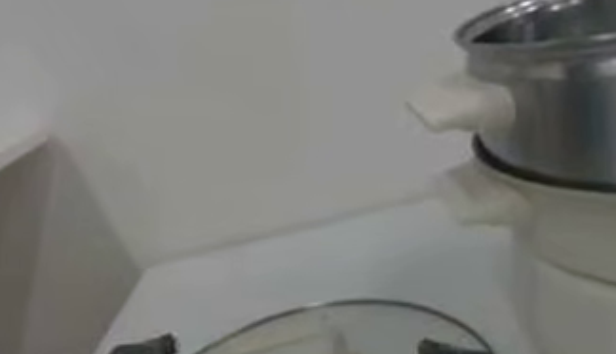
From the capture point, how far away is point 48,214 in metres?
0.787

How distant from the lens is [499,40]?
1.483ft

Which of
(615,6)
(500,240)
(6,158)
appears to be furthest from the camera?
(6,158)

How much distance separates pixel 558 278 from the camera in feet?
1.256

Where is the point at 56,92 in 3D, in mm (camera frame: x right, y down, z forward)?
(-302, -101, 734)

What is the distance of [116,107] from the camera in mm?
737

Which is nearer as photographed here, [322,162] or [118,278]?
[322,162]

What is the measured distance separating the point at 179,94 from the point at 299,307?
29.4 centimetres

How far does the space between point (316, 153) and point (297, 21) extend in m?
0.151

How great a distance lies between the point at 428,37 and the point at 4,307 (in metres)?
0.657

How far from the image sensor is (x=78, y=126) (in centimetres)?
74.7

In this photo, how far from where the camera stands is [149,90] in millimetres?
728

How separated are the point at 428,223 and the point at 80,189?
16.82 inches

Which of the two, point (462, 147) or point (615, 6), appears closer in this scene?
point (615, 6)

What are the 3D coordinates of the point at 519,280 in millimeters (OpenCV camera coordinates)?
(149, 73, 448)

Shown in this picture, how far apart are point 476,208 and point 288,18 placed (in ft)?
1.251

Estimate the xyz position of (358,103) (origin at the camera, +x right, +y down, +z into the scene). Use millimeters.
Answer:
(56, -83, 719)

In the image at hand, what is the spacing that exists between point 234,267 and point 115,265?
0.192 meters

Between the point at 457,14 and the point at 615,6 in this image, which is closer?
the point at 615,6

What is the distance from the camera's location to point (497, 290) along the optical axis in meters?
0.529

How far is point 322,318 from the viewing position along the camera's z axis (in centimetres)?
53.8

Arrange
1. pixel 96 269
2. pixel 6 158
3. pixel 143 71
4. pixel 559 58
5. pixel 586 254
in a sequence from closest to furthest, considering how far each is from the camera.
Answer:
pixel 559 58, pixel 586 254, pixel 6 158, pixel 143 71, pixel 96 269

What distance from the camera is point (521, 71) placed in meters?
0.335
